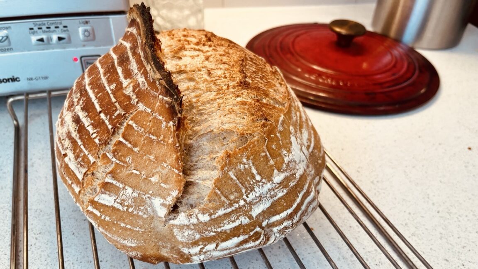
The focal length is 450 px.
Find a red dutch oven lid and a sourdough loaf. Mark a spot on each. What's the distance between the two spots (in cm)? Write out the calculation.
Red dutch oven lid: pixel (348, 68), depth ~ 60.0 cm
Sourdough loaf: pixel (187, 146), depth ~ 35.2 cm
Offset in the image plane ~ 20.8 cm
Depth offset = 60.0 - 35.2 = 24.8 cm
Total distance = sqrt(offset in the image plane**2 + depth offset**2) = sqrt(20.8**2 + 24.8**2) = 32.4 cm
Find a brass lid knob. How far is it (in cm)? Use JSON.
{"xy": [346, 31], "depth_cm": 60.0}
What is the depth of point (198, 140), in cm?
35.4
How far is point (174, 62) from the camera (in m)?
0.398
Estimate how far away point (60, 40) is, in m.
0.478
